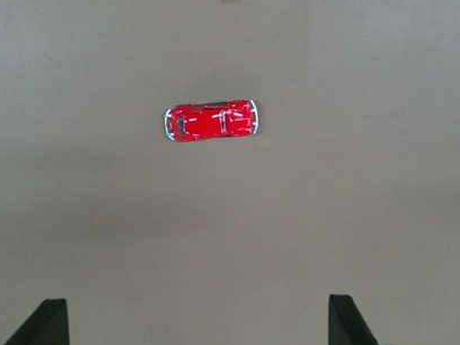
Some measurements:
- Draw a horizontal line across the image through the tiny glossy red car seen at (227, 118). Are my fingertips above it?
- No.
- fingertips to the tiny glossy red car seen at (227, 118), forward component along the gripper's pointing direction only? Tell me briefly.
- Roughly 38.6 centimeters.
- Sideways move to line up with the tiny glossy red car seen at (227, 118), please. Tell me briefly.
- Should be 0.7 centimeters right.
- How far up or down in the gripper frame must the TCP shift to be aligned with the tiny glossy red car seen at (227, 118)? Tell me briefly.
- It's 5.2 centimeters up.
